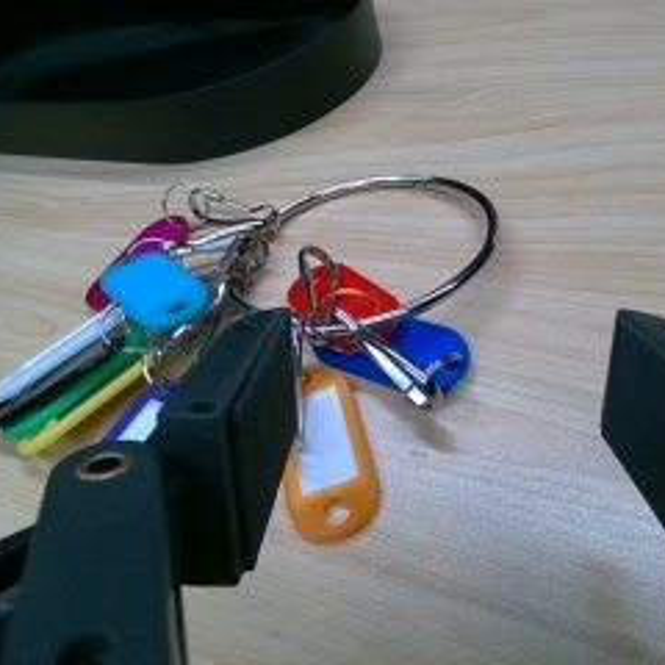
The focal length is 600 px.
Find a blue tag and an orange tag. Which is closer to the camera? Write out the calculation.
Blue tag: pixel (153, 289), depth ≈ 17.6 cm
Orange tag: pixel (331, 475), depth ≈ 14.1 cm
Comparison: 14.1 < 17.6
Closer: orange tag
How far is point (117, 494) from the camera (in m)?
0.063
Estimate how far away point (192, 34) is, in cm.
36.0
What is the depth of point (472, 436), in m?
0.145
